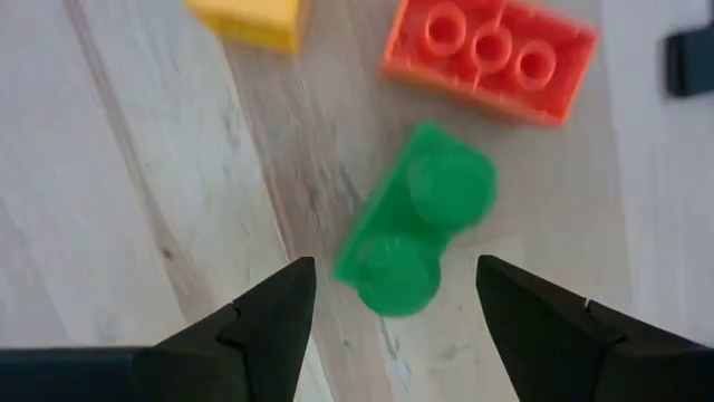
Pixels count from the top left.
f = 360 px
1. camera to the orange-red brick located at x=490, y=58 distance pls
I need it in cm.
Somewhere near 11.4 cm.
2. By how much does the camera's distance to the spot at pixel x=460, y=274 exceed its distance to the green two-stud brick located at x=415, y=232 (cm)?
by 3.2 cm
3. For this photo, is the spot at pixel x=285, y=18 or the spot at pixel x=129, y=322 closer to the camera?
That would be the spot at pixel x=285, y=18.
